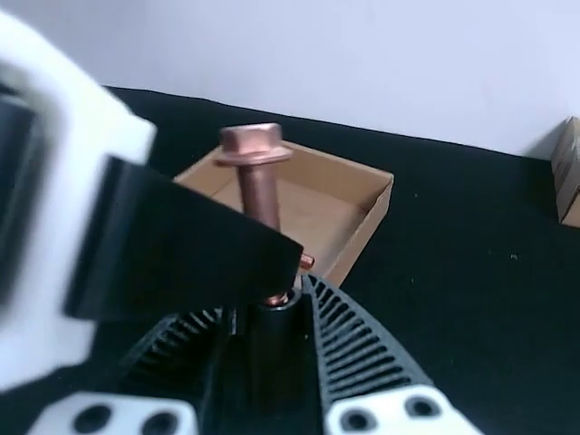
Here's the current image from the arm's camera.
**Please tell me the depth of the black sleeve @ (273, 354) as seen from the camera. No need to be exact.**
12 cm.

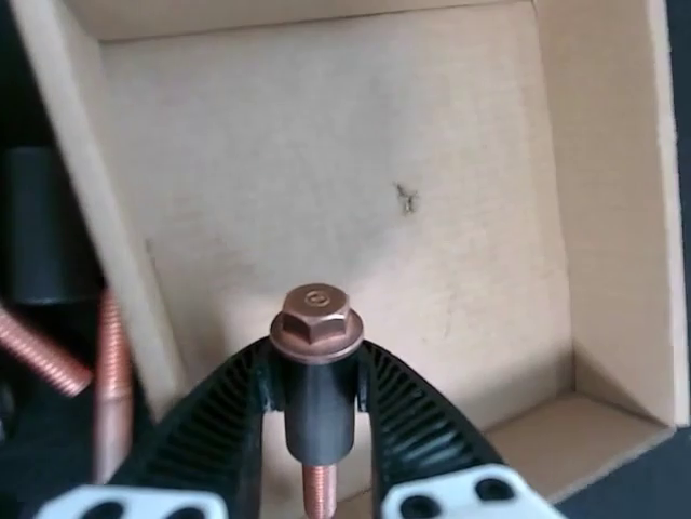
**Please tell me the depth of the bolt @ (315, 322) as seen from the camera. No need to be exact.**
11 cm.

